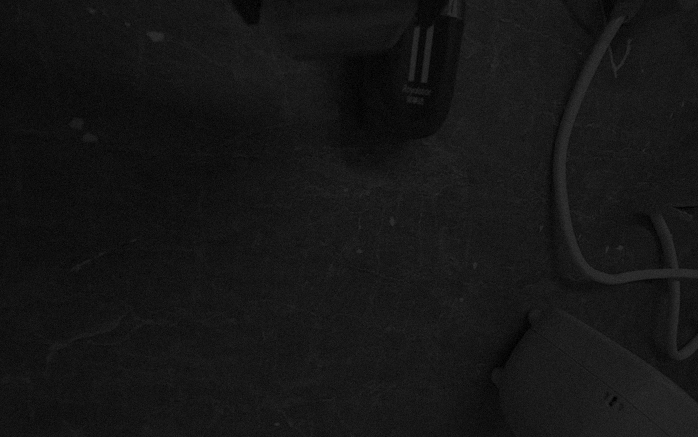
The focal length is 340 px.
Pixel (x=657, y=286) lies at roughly 0.306 m from the camera.
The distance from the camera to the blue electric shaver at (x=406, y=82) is 0.159 m.
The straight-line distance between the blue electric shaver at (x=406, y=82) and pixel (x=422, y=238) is 0.096 m.
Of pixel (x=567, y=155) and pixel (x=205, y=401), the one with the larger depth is pixel (x=567, y=155).
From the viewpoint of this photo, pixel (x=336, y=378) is 0.223 m away.
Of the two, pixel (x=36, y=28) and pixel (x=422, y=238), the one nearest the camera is pixel (x=36, y=28).
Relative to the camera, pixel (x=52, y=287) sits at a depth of 0.160 m.
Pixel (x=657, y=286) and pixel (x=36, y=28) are 0.453 m apart.
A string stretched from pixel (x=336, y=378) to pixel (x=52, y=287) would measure 0.165 m.
